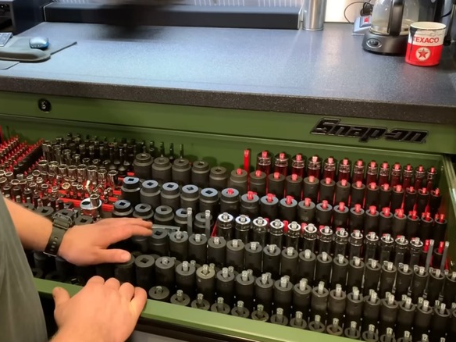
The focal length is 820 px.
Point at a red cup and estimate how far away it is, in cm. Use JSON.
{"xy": [425, 43], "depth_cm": 175.8}
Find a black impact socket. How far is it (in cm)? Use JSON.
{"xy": [283, 294], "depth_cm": 143.5}
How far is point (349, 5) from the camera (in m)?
2.19
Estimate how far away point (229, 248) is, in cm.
149.5
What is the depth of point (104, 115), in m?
1.81
